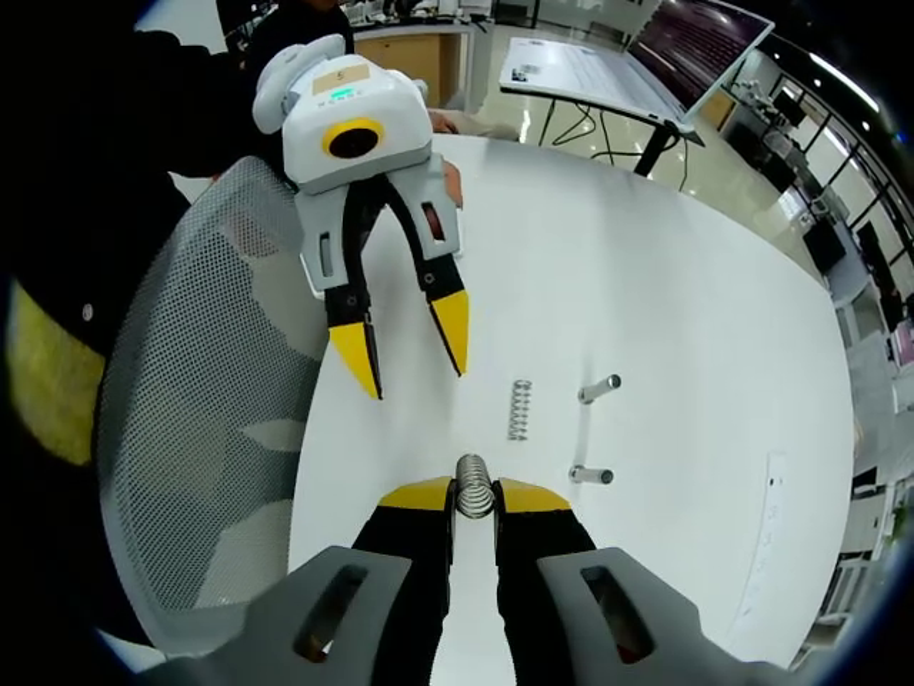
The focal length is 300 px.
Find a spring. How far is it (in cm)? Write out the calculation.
Pixel: (521, 389)
Endpoints: (516, 438), (522, 380)
Span in pixels = √((522 − 516)² + (438 − 380)²) = 58 px
Real span ≈ 5.2 cm
Distance from the camera = focal length × real span ÷ span in pixels = 300 × 5.2 ÷ 58 = 26.9 cm
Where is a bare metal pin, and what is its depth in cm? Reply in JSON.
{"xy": [589, 393], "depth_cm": 25.0}
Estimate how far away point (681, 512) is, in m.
0.224
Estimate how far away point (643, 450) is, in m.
0.248
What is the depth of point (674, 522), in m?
0.220
